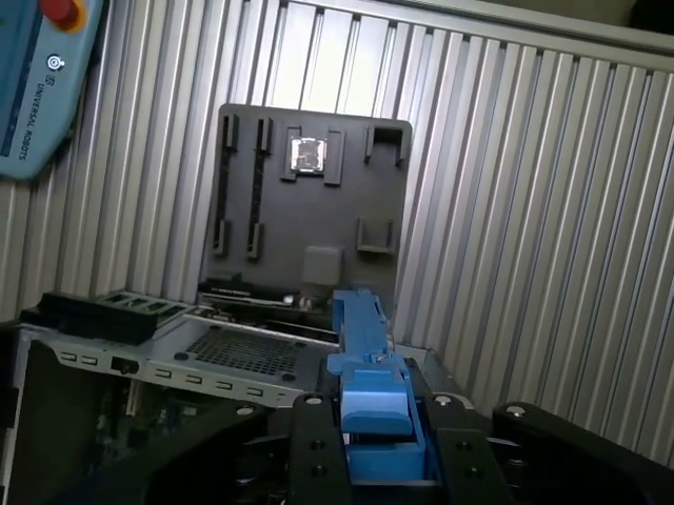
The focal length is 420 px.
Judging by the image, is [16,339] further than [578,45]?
No

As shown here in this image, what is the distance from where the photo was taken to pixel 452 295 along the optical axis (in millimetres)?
459

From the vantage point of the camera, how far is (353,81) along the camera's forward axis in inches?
17.36

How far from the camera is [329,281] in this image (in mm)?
314

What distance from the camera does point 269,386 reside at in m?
0.292

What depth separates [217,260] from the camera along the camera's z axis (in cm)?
44.5

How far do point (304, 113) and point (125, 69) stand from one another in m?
0.199

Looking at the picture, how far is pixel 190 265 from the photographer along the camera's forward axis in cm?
45.7

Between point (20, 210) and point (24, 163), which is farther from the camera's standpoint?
point (20, 210)

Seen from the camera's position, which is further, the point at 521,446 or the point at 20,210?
the point at 20,210

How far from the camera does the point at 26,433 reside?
31.9 cm

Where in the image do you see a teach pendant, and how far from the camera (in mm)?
[32, 74], 411 mm

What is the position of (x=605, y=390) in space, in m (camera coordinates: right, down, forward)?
(0.301, 0.151, 0.464)

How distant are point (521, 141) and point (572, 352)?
0.792 feet

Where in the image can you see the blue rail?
(369, 359)

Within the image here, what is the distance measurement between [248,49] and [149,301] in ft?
0.937

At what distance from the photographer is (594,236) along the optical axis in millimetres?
452

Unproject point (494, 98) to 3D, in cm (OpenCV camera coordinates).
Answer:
(16.8, -17.1, 44.3)

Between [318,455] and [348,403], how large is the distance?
0.032 m
